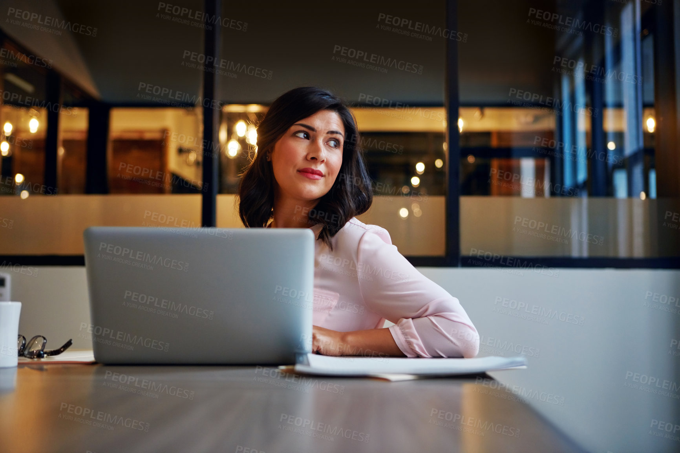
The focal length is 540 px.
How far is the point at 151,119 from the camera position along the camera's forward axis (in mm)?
6102

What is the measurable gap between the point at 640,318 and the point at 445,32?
1992 mm

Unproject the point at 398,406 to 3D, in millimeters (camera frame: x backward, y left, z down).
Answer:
(-602, -65, 199)

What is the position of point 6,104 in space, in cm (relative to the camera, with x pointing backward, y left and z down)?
(-454, 278, -102)

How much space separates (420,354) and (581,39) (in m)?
4.41

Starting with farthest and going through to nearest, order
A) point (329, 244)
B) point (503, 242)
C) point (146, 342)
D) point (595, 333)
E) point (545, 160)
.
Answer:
1. point (545, 160)
2. point (503, 242)
3. point (595, 333)
4. point (329, 244)
5. point (146, 342)

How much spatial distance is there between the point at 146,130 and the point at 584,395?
5078 millimetres

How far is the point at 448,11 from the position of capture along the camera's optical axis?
3273 millimetres

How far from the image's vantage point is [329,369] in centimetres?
78

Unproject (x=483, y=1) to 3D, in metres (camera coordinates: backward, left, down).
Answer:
(-4.96, -1.31, -2.05)

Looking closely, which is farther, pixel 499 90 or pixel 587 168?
pixel 499 90

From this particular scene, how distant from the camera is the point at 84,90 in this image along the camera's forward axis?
564cm

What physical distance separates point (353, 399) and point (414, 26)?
5283 mm

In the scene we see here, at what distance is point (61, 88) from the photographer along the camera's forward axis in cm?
529

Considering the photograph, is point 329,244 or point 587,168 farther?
point 587,168

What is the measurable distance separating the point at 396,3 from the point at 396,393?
5084 mm

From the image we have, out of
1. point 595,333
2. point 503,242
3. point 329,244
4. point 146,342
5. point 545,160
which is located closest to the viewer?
point 146,342

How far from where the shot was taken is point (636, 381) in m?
3.09

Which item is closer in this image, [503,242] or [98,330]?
[98,330]

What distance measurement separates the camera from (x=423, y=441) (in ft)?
1.51

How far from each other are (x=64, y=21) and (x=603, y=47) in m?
4.91

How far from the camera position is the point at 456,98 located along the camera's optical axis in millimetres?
3240

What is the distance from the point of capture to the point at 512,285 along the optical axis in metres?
3.09
